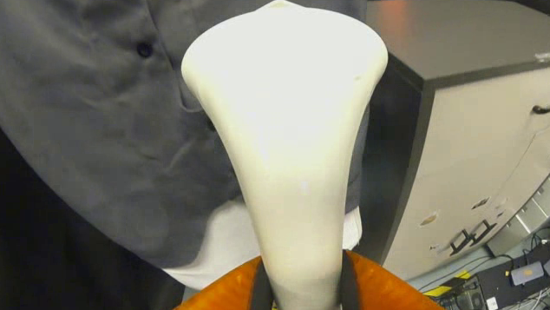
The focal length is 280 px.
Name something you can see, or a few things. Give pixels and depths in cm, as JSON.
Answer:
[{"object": "dark grey button-up shirt", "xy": [124, 46], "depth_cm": 21.6}, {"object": "grey cabinet", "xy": [488, 124], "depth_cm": 28.0}, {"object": "white garment steamer", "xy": [287, 107], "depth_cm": 11.3}]

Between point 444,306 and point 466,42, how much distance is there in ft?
4.216

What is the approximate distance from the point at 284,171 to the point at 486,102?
27.6cm

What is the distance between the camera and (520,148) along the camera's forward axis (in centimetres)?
35.9

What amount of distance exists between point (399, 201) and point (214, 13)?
1.186 ft

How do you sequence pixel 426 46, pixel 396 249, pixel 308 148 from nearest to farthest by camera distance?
1. pixel 308 148
2. pixel 426 46
3. pixel 396 249

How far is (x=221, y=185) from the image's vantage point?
33.8 centimetres

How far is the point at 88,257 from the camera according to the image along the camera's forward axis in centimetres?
90.1

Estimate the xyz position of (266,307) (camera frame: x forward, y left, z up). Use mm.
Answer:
(98, 5, -70)

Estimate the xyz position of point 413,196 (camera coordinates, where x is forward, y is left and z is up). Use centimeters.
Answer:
(37.5, -19.9, -7.2)

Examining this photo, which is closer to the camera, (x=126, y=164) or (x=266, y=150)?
(x=266, y=150)

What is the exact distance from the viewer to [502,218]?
697 mm

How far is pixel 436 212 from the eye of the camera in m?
0.451

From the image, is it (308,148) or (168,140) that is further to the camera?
(168,140)

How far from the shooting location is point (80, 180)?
29.1 centimetres

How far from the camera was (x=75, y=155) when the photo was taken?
27.2 cm

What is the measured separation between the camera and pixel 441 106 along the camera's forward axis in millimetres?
240

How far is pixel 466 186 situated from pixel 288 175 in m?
0.428
